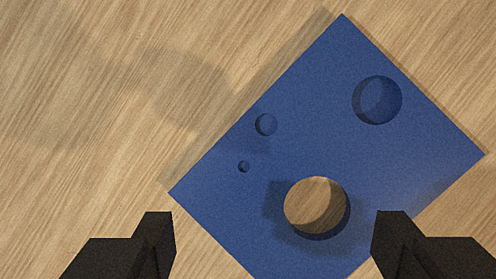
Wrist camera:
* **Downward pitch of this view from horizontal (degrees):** 83°
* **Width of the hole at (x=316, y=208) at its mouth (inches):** 1.7 inches
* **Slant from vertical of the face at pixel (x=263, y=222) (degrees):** 90°
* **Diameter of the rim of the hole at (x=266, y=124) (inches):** 0.6 inches
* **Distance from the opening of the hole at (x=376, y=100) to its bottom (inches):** 0.4 inches
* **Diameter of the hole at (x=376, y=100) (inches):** 1.2 inches
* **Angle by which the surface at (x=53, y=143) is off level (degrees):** 0°
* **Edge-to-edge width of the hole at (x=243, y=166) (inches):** 0.3 inches
